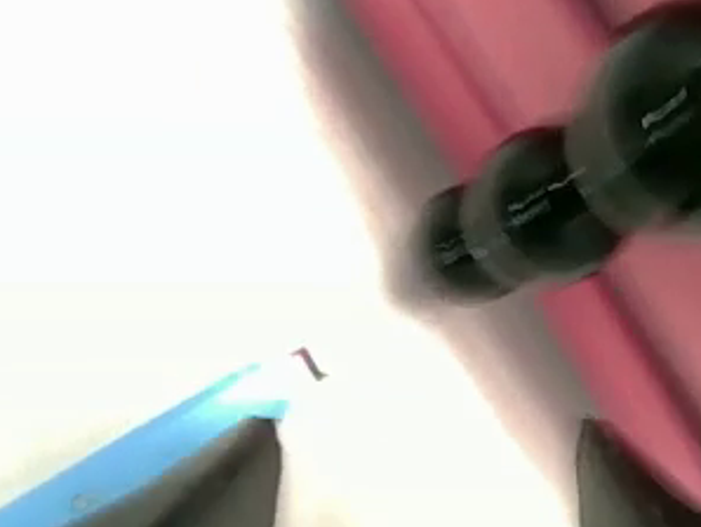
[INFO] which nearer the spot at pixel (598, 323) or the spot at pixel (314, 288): the spot at pixel (598, 323)
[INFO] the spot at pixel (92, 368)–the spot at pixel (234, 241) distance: 2.0 in
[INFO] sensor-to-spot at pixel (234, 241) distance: 10.1 in
